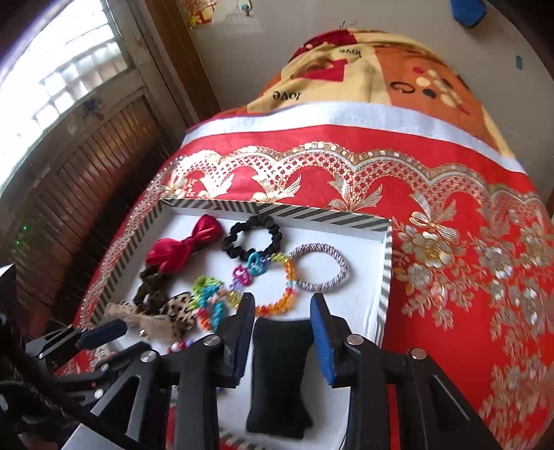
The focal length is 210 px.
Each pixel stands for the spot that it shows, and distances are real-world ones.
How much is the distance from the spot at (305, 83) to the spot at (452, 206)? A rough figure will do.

Roughly 0.32 m

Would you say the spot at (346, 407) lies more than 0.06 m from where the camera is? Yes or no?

Yes

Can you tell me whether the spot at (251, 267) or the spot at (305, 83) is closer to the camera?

The spot at (251, 267)

